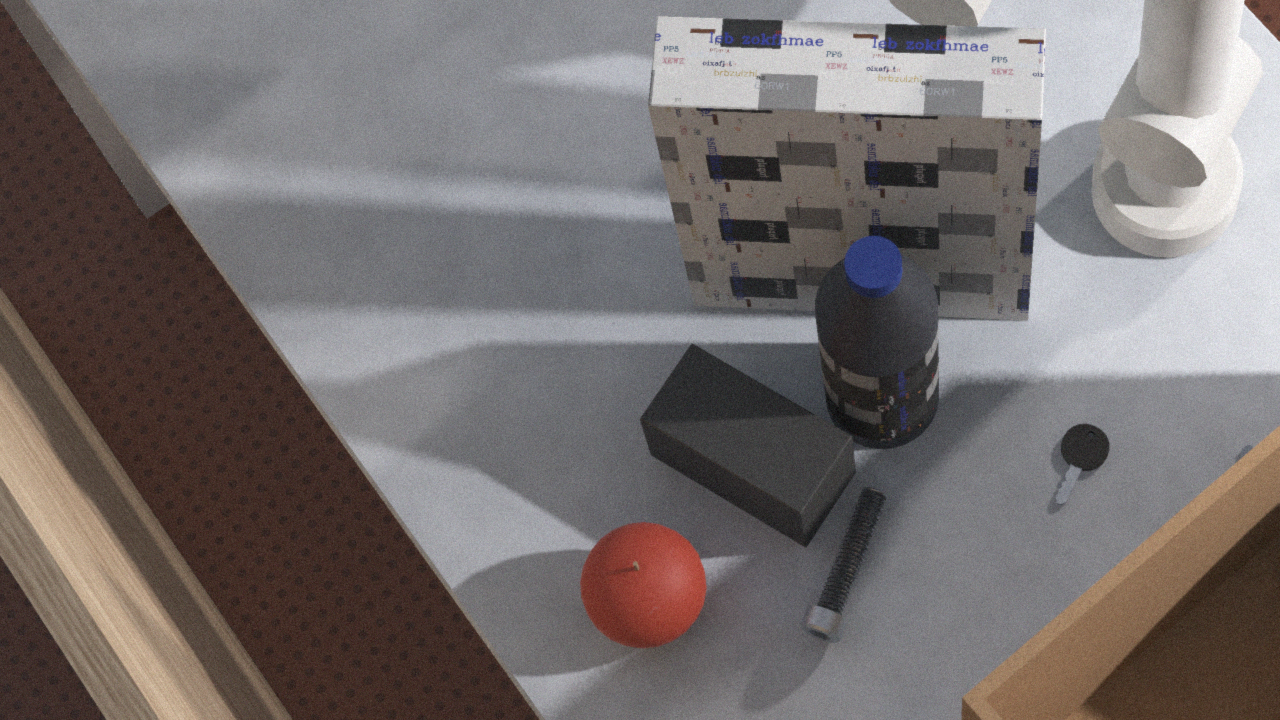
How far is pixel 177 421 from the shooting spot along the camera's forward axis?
2376 mm

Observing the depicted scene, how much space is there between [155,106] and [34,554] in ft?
1.715

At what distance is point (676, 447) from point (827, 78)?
0.891 ft

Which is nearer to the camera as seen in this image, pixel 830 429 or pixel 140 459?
pixel 830 429

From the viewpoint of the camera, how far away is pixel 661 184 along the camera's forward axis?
1701 mm

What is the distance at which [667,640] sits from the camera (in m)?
1.564

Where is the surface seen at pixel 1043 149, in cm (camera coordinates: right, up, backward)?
(24.5, 12.8, -168.3)

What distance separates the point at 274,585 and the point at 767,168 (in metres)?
0.964

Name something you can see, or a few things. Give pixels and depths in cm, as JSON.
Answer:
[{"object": "box", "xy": [850, 155], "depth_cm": 145.0}, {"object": "bolt", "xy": [844, 570], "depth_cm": 158.2}]

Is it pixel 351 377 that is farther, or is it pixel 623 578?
pixel 351 377

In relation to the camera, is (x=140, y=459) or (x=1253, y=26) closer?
(x=1253, y=26)

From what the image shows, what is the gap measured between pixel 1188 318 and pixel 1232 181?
8.4 cm

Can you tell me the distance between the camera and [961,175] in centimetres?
146.1

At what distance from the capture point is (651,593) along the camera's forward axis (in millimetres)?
1543

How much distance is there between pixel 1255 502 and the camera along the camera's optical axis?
56.96 inches

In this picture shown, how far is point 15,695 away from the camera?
230.4cm

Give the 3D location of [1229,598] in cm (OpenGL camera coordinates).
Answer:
(33.4, -13.5, -156.9)

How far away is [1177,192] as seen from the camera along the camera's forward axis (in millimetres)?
1603
